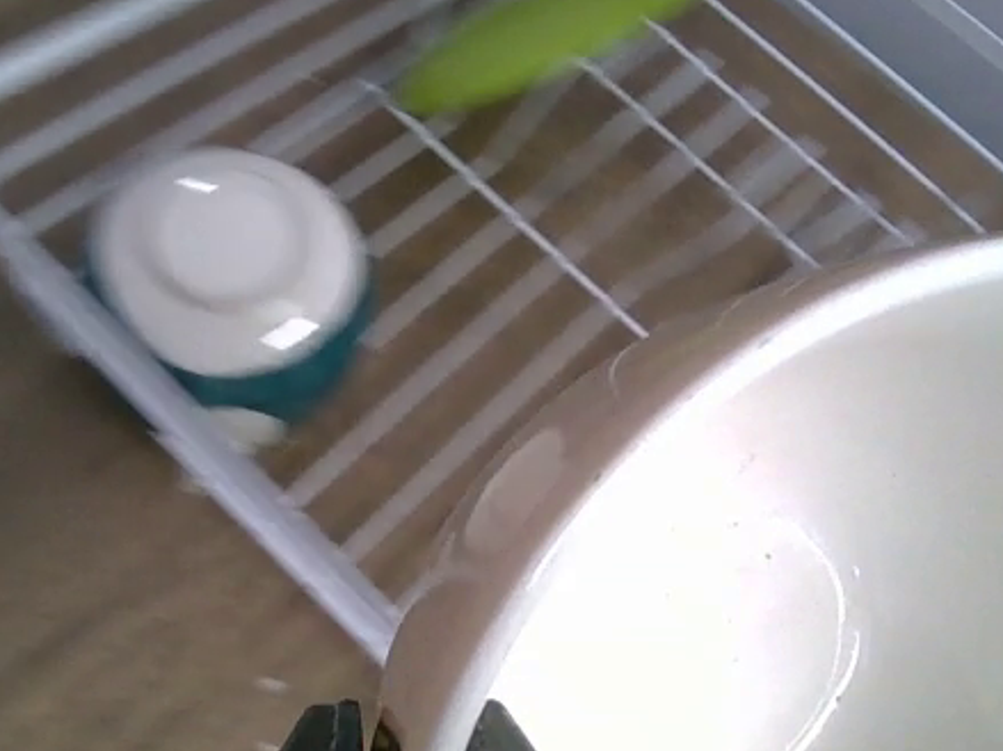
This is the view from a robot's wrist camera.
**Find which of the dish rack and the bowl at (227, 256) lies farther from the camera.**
The dish rack.

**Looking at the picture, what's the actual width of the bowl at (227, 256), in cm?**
10.3 centimetres.

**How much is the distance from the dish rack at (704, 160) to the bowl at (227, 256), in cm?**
31.2 centimetres.

